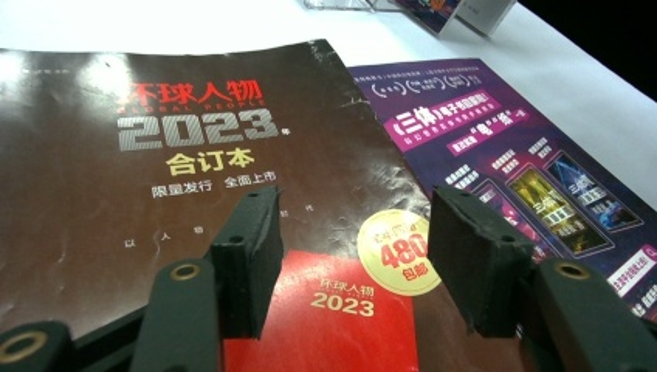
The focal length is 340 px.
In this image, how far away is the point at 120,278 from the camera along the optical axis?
12.2cm

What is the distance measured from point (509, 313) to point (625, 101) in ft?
1.42

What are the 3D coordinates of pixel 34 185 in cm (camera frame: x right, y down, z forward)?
(-11.8, 0.0, 13.4)

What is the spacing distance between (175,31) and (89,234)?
158mm

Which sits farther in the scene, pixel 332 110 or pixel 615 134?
pixel 615 134

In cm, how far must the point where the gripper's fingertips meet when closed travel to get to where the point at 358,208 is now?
5.7

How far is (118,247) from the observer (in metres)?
0.13

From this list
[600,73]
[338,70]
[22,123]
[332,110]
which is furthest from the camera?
[600,73]

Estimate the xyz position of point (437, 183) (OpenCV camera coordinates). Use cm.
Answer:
(6.4, -0.2, 19.8)

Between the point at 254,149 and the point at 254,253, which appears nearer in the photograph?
the point at 254,253

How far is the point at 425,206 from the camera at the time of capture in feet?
0.59

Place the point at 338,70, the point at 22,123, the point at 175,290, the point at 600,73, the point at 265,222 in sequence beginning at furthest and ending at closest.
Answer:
the point at 600,73, the point at 338,70, the point at 22,123, the point at 265,222, the point at 175,290

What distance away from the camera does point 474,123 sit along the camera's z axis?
9.78 inches

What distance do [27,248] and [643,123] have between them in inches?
19.56

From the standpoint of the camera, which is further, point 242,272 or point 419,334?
point 419,334

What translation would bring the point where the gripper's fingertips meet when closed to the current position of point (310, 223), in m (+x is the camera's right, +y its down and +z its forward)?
(-0.018, 0.010, 0.045)

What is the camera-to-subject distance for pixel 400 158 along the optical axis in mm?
195

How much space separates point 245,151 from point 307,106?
5.4 cm

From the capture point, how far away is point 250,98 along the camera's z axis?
0.20 meters

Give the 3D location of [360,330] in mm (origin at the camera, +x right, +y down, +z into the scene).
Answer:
(13, 58, 134)

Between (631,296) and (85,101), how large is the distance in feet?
1.01

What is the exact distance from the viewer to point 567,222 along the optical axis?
0.683 ft

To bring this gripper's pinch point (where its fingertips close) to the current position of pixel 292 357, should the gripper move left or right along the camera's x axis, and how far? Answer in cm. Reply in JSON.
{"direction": "left", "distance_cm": 2.3}

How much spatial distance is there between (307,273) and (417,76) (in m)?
0.19

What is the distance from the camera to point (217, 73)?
0.21 m

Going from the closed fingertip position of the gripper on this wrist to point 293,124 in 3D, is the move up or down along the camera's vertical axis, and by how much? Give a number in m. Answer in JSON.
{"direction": "up", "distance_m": 0.043}

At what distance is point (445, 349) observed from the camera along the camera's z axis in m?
0.14
